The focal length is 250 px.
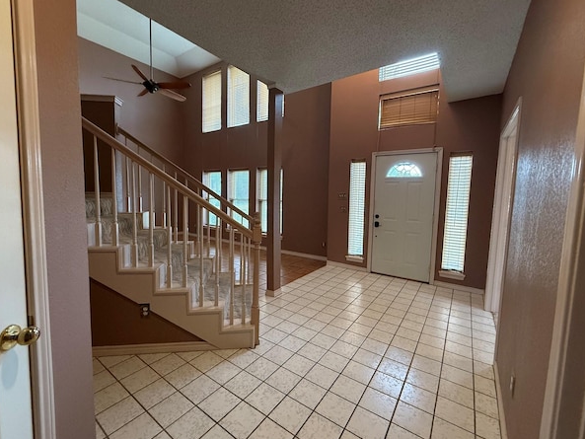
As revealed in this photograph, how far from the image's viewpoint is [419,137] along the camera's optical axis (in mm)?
3855

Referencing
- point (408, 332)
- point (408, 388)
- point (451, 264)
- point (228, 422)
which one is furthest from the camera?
point (451, 264)

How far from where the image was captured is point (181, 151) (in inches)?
303

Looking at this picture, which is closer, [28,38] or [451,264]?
[28,38]

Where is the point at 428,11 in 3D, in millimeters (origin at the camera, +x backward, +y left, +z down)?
(-1796, -996, -1526)

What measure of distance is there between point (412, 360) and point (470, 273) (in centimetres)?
215

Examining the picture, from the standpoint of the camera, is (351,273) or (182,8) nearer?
(182,8)

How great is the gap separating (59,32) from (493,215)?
398 centimetres

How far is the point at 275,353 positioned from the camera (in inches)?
88.7

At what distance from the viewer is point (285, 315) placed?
117 inches

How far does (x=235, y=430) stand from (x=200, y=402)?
1.09 ft

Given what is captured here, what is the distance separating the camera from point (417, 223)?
13.1 ft

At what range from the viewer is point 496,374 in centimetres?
199

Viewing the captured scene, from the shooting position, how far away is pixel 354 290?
374cm

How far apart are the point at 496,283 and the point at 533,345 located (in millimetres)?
2456

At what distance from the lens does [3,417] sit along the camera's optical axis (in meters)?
0.74

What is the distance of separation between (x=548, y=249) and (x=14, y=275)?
1.88m

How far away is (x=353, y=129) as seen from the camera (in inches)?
176

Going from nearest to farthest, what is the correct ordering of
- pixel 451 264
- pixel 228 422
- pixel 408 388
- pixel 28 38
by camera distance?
pixel 28 38 < pixel 228 422 < pixel 408 388 < pixel 451 264

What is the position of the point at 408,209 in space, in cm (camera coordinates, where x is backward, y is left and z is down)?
(-405, -188, -16)

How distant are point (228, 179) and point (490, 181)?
5667mm

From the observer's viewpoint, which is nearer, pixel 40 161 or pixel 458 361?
pixel 40 161

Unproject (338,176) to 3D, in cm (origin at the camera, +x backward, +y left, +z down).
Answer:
(-475, -88, -83)
